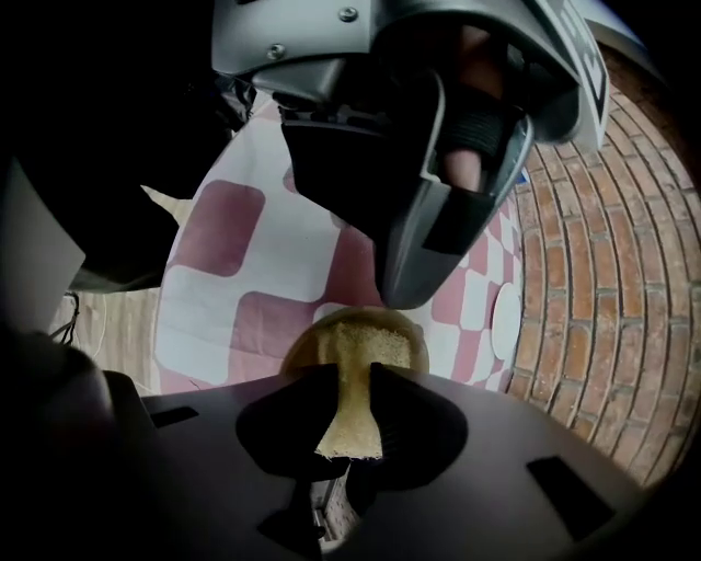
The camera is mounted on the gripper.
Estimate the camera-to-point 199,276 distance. Somewhere near 12 cm.
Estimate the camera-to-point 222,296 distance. Somewhere near 12 cm.
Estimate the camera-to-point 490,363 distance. Somewhere near 25 cm.
